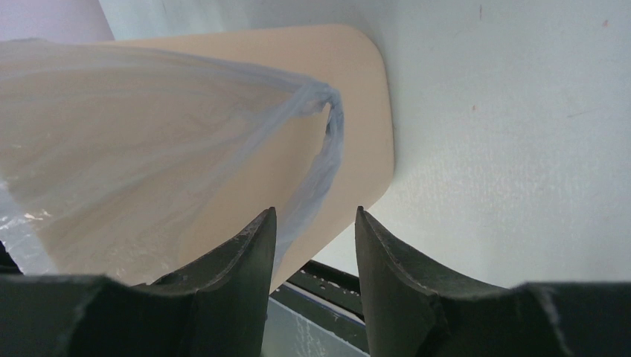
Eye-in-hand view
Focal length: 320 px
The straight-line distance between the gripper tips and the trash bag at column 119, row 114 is 9 centimetres.
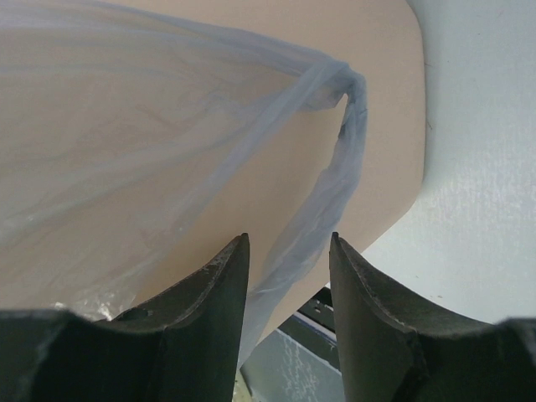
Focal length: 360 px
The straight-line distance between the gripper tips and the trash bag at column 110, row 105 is 8 centimetres.
